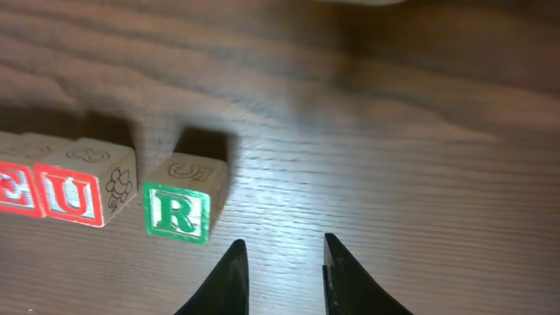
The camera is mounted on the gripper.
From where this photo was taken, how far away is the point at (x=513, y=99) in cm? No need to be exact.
I'd estimate 12 cm.
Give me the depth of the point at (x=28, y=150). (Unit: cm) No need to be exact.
14 cm, roughly.
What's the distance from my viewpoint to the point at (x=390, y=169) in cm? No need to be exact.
It's about 14 cm away.
